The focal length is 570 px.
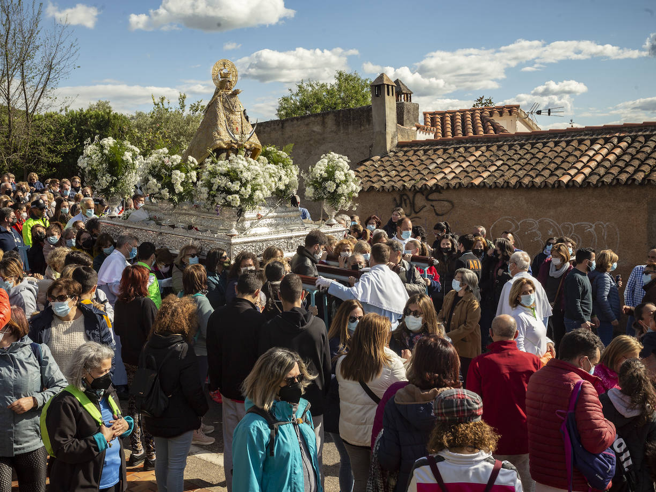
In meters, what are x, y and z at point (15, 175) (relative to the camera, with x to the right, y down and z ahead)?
(-14.03, -3.15, 25.48)

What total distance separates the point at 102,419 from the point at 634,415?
3524mm

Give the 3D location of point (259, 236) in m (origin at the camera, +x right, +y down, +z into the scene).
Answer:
(-1.11, -0.16, 9.22)

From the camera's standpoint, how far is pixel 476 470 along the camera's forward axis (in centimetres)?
267

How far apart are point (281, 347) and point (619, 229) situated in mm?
10670

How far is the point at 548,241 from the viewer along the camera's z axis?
9638 millimetres

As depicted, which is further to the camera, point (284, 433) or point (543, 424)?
point (543, 424)

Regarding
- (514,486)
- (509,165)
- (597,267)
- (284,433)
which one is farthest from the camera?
(509,165)

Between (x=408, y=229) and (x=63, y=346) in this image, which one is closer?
(x=63, y=346)

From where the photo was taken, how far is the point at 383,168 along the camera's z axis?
16.7 meters

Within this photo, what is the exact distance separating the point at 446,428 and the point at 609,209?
11.5 meters

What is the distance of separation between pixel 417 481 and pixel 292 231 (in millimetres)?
7454

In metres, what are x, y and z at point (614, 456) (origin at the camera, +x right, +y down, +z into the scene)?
(1.85, 1.36, 3.70)

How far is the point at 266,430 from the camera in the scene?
3.08 metres

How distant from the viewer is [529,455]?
13.2ft

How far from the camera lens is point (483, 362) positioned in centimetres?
432

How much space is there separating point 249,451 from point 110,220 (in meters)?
9.68

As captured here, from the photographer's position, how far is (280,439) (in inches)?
123

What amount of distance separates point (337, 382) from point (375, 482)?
1.03 meters

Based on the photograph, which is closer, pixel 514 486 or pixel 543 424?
pixel 514 486

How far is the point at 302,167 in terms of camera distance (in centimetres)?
2172

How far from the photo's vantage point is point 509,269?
789 cm

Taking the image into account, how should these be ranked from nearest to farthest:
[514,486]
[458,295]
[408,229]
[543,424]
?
[514,486] → [543,424] → [458,295] → [408,229]
